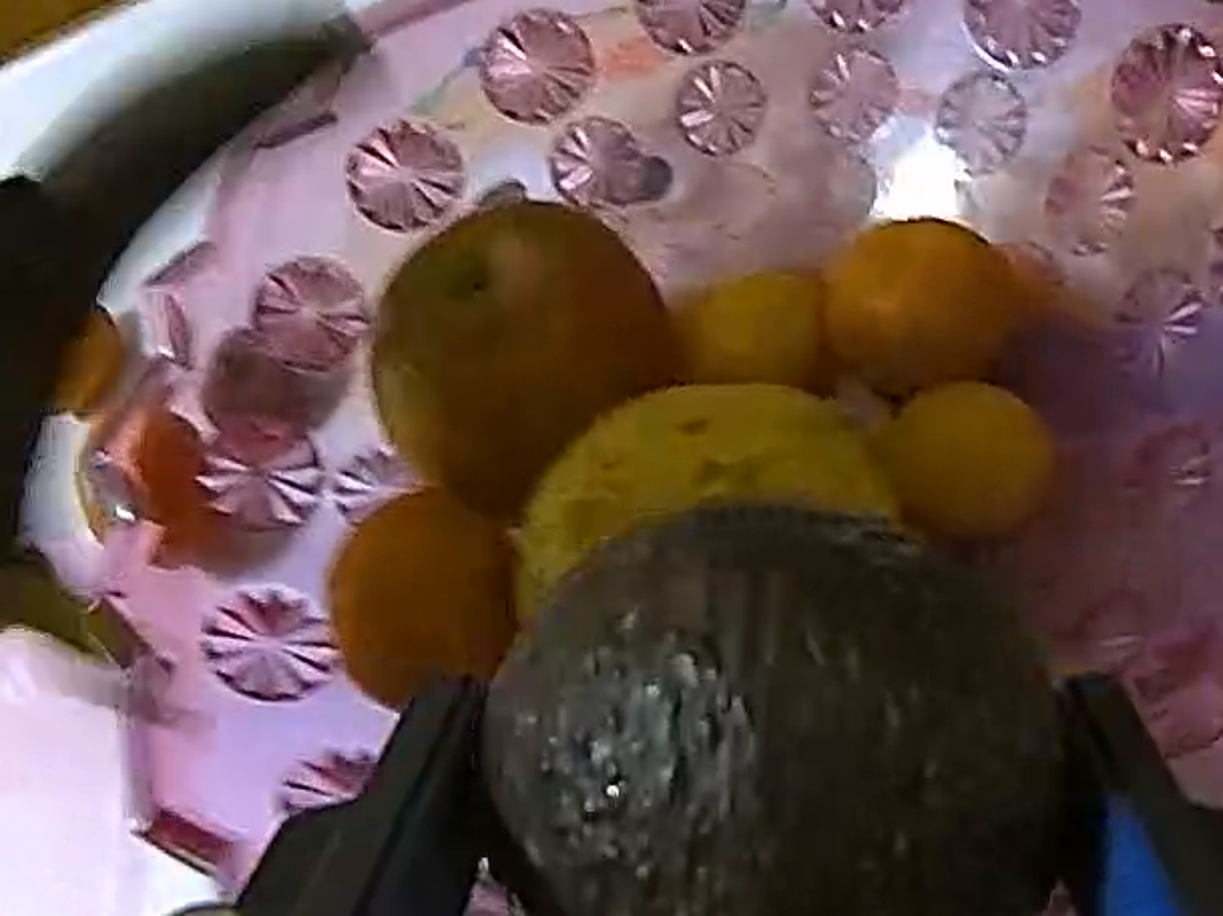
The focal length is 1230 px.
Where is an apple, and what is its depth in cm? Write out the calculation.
Position in the image: (525, 352)
Edge pixels: (392, 446), (625, 246)
Size in the image = √((625 − 392)² + (446 − 246)²) = 307 px
True size ≈ 6.3 cm
Distance = focal length × true size ÷ size in the image = 1230 × 6.3 ÷ 307 = 25.2 cm
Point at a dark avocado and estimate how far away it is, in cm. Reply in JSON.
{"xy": [776, 784], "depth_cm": 9.5}
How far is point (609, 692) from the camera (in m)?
0.101
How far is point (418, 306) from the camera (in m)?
0.248
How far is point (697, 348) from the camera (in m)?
0.256
